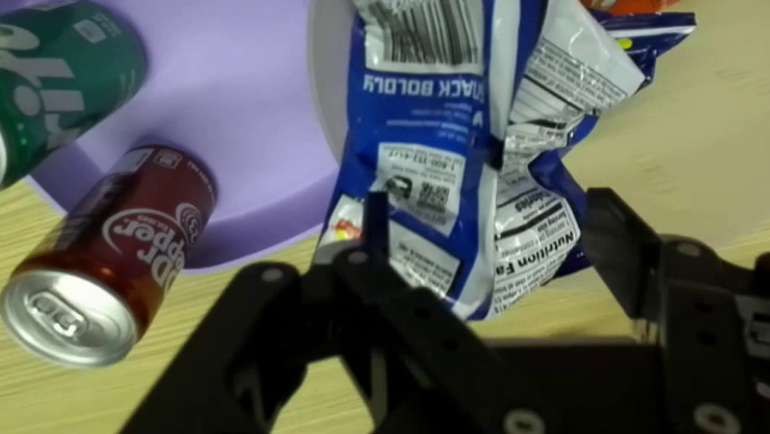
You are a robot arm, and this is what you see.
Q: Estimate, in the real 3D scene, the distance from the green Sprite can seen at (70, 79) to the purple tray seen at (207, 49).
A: Roughly 73 millimetres in a straight line.
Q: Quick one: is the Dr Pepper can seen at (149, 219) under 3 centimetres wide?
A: nope
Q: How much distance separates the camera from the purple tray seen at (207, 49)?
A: It's 271 millimetres away.
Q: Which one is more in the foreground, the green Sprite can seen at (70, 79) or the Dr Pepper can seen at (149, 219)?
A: The green Sprite can is closer.
